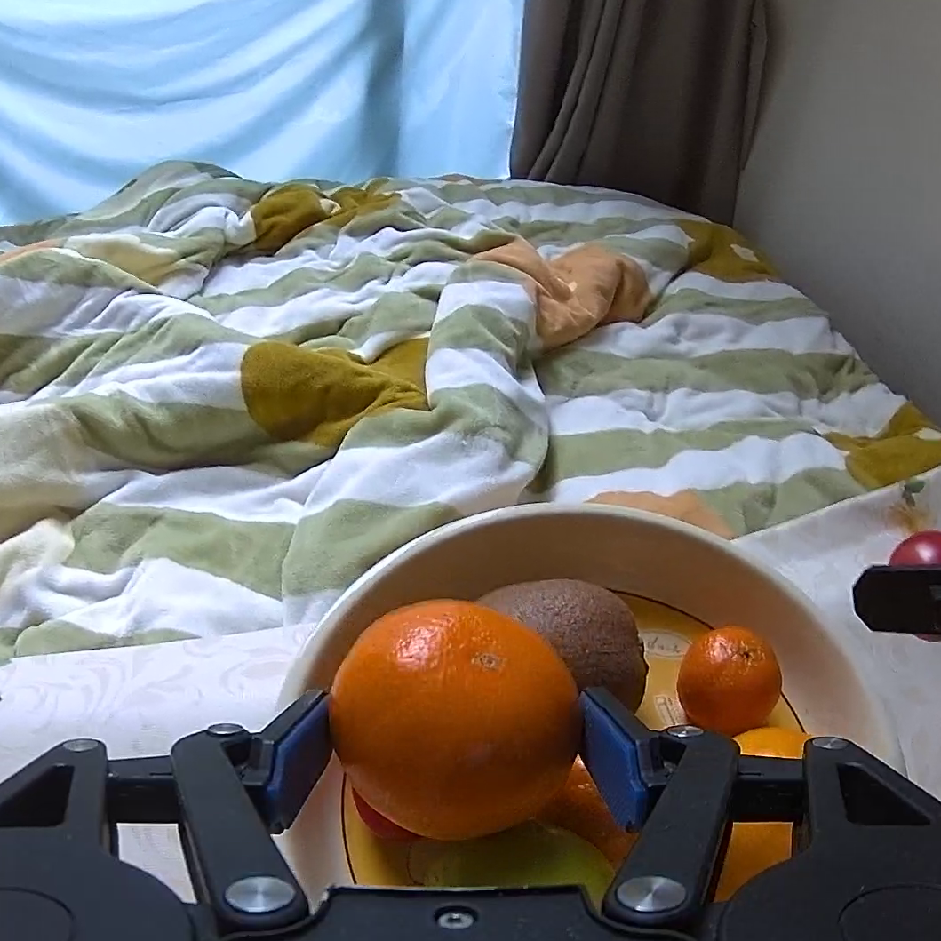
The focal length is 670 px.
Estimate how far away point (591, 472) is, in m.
0.55
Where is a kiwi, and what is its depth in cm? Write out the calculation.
Location: (580, 620)
Endpoints: (528, 582), (645, 682)
Span in the image = √((645 - 528)² + (682 - 582)²) = 154 px
Physical span ≈ 4.6 cm
Depth = focal length × physical span / span in the image = 670 × 4.6 / 154 = 20.0 cm
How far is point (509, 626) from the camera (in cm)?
13.5
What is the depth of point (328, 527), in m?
0.44
